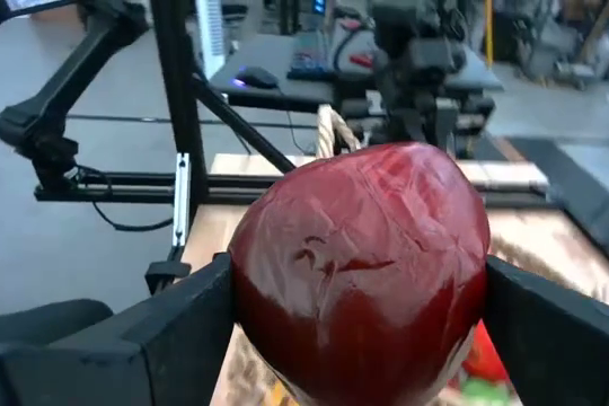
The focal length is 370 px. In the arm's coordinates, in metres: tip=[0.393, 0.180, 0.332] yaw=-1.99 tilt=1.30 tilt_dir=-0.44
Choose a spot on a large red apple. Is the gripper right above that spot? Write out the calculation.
Large red apple: pixel (358, 247)
Spot straight below the gripper: (363, 268)
Offset right in the picture ~ -0.004 m
Offset up in the picture ~ -0.015 m (measured parallel to the ground, though from here the point appears above the landing spot)
Picture right, in the arm's axes = (cos(yaw), sin(yaw)) = (cos(-1.99), sin(-1.99)) = (-0.407, -0.913)
Picture up, in the arm's axes = (-sin(yaw), cos(yaw)) = (0.913, -0.407)
Move = offset right * picture right + offset up * picture up = -0.004 * (-0.407, -0.913) + (-0.015) * (0.913, -0.407) = (-0.012, 0.010) m
Goal = tip + move = (0.393, 0.180) + (-0.012, 0.010) = (0.381, 0.190) m
Length of the move = sqrt((-0.012)**2 + 0.010**2) = 0.016 m
Lined up (within 0.02 m)? 0.016 < 0.02, so yes
